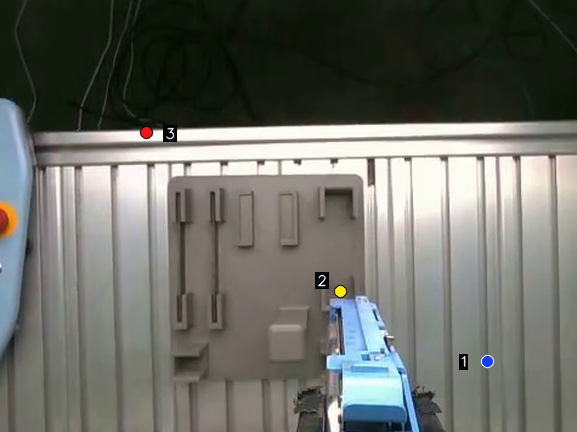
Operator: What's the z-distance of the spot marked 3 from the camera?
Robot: 21.0 inches
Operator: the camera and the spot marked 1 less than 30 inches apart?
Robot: yes
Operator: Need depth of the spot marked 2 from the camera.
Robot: 19.9 inches
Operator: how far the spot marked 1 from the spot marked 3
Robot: 17.5 inches
